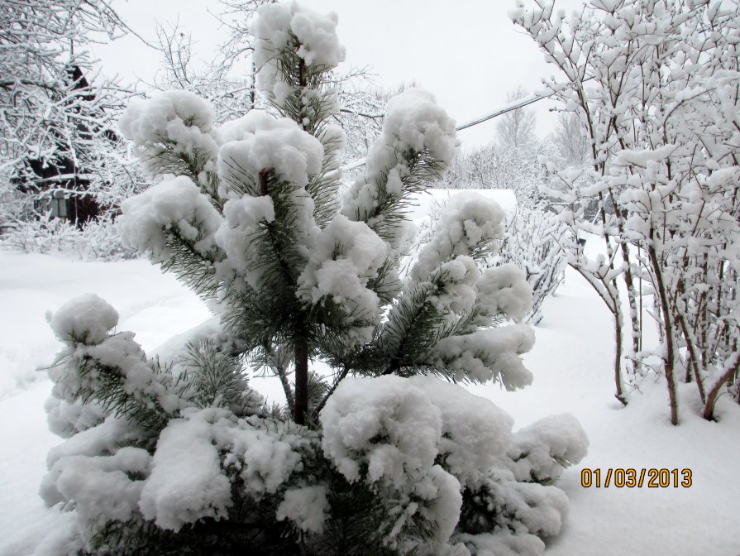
Looking at this photo, what's the depth of point (438, 254)? No need to be exact. Write numbers in words. one hundred fifty-three centimetres
From where this photo was taken, how far away is the slender tree trunk at pixel (667, 332)? No need to be exact. Write numbers in words. two hundred thirty-four centimetres
What's the as-the-crow-flies distance from the slender tree trunk at pixel (667, 332) to the clump of snow on branch at pixel (402, 160)? No need to be exact. Write numbers in words. one hundred seventy-seven centimetres
So how far away from us is the clump of snow on branch at pixel (402, 160) in this picture? No need to be exact. Write numbers in words. one hundred thirty-five centimetres
